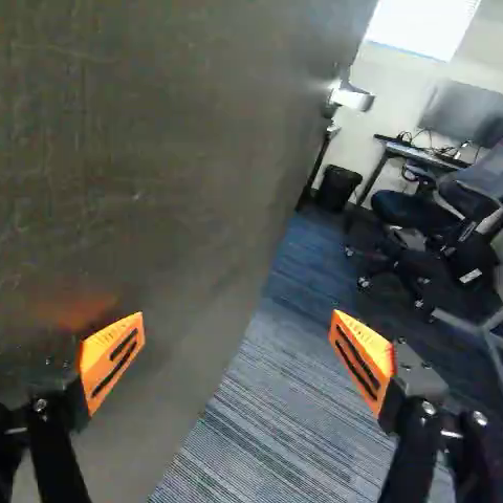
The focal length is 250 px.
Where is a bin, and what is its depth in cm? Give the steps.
Position in the image: (337, 188)
Edge pixels: (321, 183), (350, 196)
Apparent size = √((350 − 321)² + (196 − 183)²) = 32 px
True size ≈ 33.2 cm
Distance from the camera = focal length × true size / apparent size = 250 × 33.2 / 32 = 259.4 cm
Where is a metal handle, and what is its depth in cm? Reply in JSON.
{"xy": [350, 100], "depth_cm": 38.8}
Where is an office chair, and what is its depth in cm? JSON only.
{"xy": [458, 200], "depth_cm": 143.0}
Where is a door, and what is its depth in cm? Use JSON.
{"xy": [97, 137], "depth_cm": 10.6}
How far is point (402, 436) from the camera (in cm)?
9.4
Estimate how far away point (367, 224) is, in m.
2.56
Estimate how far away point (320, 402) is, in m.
1.03
